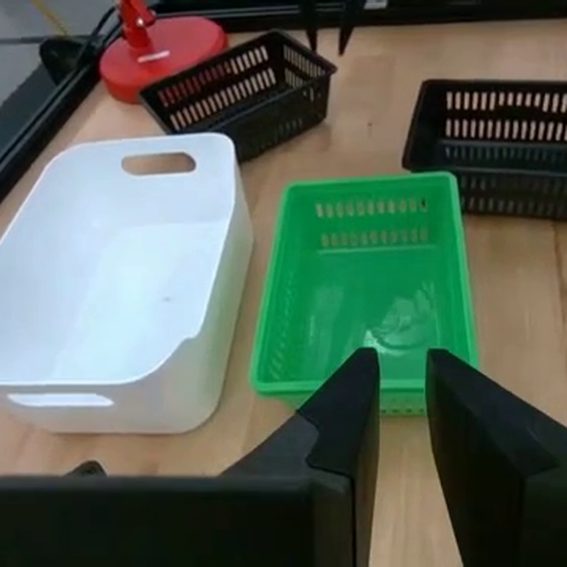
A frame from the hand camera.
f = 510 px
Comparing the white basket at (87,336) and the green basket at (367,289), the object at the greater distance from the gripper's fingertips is the white basket.
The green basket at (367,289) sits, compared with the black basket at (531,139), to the left in the photo.
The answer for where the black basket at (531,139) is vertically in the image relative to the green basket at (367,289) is up.
